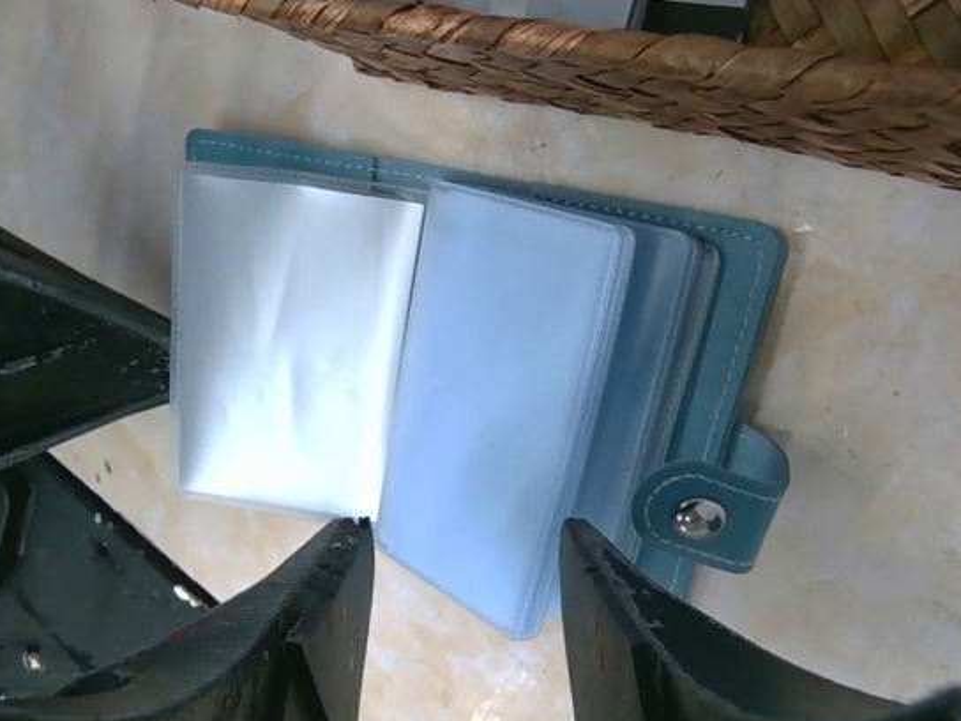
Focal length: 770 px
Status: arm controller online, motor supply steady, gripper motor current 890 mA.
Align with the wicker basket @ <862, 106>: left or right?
right

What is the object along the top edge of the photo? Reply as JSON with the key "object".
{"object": "woven basket"}

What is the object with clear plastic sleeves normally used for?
It is normally used for holding cards or photos.

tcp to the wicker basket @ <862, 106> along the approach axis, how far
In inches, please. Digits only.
0.4

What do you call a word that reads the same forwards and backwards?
A palindrome

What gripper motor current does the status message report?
890 mA

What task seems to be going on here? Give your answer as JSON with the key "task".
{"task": "reaching for an open holder with plastic sleeves, perhaps to pick it up"}

